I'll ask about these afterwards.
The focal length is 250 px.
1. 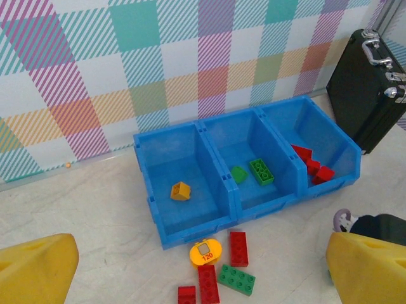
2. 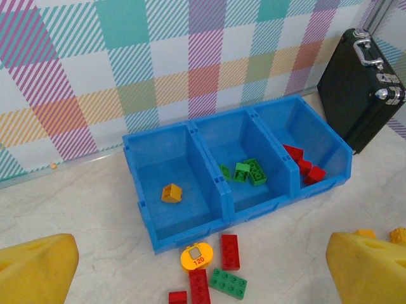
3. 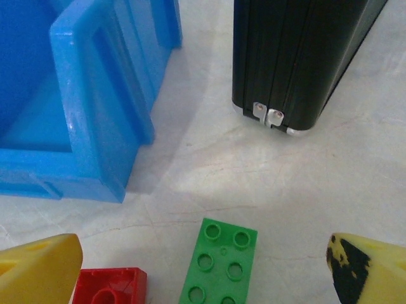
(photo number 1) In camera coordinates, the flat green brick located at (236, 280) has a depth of 452 millimetres.
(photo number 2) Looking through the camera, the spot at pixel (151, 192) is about 577 millimetres away.
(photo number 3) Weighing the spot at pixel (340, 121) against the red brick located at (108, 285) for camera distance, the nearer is the red brick located at (108, 285).
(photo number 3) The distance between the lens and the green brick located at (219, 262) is 129 millimetres.
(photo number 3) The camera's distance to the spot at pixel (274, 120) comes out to 175 millimetres.
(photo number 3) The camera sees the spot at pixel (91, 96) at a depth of 113 millimetres.
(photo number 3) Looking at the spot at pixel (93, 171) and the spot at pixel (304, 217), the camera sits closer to the spot at pixel (93, 171).
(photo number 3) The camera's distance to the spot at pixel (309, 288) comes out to 136 millimetres.
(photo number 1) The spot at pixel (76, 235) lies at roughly 521 millimetres from the camera.
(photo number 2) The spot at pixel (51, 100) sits 512 millimetres from the camera.
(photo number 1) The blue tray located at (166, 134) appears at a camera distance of 571 millimetres.
